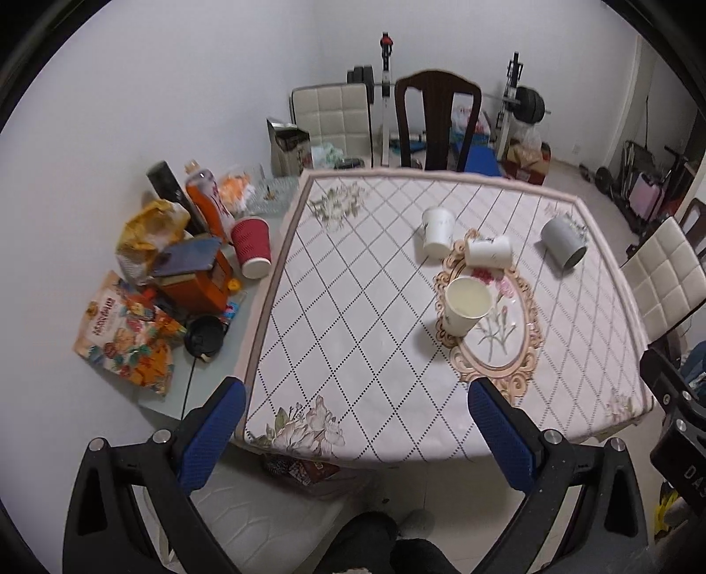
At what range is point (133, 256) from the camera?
411 mm

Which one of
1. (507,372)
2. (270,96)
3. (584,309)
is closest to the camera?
(507,372)

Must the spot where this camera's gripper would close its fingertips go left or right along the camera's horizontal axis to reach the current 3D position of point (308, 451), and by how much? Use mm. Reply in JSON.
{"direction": "left", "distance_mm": 71}

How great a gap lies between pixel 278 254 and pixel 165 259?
9.74 inches

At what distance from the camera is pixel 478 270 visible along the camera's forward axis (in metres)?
0.512

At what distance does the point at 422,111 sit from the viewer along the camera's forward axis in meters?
1.953

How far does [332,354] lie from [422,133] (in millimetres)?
2422

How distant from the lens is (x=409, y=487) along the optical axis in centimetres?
83.5

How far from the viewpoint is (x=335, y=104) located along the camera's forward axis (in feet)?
3.751

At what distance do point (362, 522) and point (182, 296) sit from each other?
822mm

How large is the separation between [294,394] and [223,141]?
2.607 ft

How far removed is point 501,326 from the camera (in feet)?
1.456

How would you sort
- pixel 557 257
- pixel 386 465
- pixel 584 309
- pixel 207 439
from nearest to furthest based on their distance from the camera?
pixel 207 439 → pixel 386 465 → pixel 584 309 → pixel 557 257

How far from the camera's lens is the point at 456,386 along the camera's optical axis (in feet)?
1.306

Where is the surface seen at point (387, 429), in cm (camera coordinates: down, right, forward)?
(19.6, 4.9, 37.3)

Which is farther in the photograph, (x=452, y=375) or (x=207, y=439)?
(x=452, y=375)

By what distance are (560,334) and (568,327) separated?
0.031m

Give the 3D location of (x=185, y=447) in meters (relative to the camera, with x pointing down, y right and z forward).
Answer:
(0.045, -0.051, 0.062)

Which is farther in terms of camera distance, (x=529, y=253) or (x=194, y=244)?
(x=529, y=253)

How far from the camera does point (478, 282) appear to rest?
39.1 centimetres

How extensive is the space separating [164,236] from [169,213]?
5.0 cm

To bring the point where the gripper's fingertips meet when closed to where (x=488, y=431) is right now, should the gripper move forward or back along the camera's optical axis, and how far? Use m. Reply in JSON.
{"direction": "back", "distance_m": 0.044}

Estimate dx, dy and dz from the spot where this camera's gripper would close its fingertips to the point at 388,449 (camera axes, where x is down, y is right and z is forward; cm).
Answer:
(18.8, 5.0, 22.5)

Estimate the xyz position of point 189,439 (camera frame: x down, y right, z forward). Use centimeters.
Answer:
(4.4, -5.2, 6.5)

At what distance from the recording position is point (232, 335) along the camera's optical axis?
484 mm

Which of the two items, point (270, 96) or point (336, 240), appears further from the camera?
point (270, 96)

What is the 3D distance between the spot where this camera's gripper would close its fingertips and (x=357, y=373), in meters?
0.307
